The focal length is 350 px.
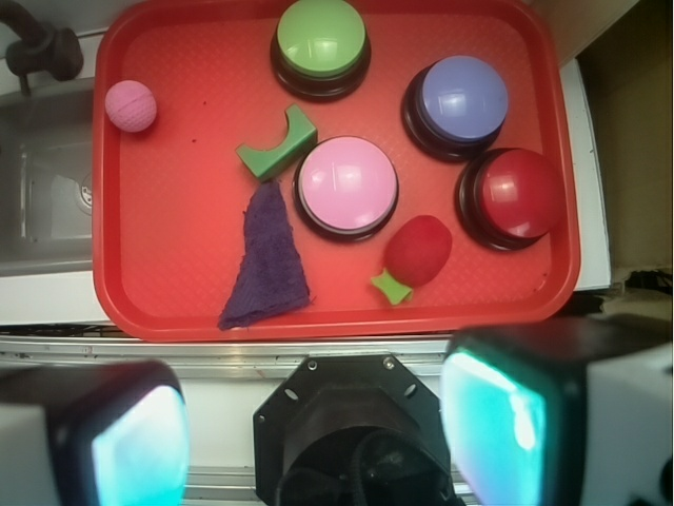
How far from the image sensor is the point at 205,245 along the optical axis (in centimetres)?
29.1

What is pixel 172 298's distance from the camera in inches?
11.39

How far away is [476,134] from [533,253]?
11.6 cm

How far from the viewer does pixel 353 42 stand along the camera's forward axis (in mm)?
265

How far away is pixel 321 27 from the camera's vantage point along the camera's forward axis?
26.3 cm

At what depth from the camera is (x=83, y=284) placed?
0.289 meters

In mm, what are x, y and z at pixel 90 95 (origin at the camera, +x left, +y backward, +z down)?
(208, -296, -147)

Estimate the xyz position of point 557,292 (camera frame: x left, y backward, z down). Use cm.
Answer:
(-20.1, -28.3, 2.9)

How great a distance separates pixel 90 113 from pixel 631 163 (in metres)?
0.477

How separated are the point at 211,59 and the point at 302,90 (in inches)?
3.51

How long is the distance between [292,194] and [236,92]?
10.4 centimetres

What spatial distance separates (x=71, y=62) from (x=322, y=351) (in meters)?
0.337

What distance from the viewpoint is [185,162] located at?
0.294 metres

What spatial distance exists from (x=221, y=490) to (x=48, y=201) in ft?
0.955

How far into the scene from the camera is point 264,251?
0.284 metres

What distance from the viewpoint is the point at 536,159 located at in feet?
0.872

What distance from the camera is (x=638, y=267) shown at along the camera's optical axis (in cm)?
27.8

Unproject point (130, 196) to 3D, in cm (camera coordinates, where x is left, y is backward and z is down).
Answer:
(16.3, -29.2, -5.3)
